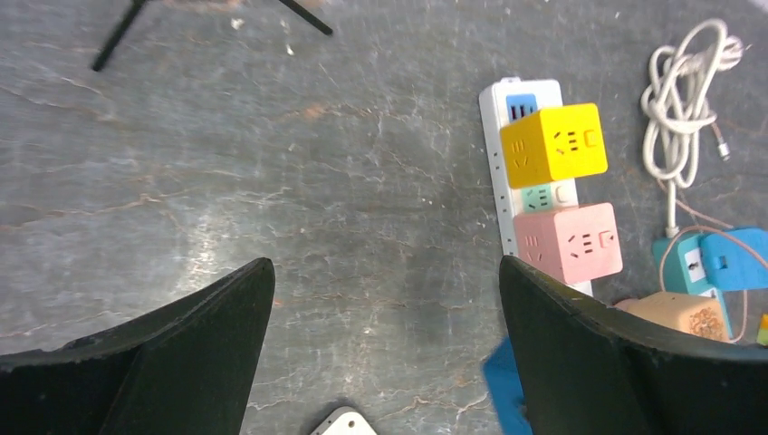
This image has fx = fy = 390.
Query: Once the picture is rotated 180 degrees, which would have the smaller top-origin y pixel value, the pink cube at [566, 236] or the white power strip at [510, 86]?
Result: the pink cube
Query: If you scatter-plot the objects' pixel coordinates on matplotlib's default y-up axes without inverting them, which of the pink cube at [566, 236] or the white power strip is plotted lower?
Result: the white power strip
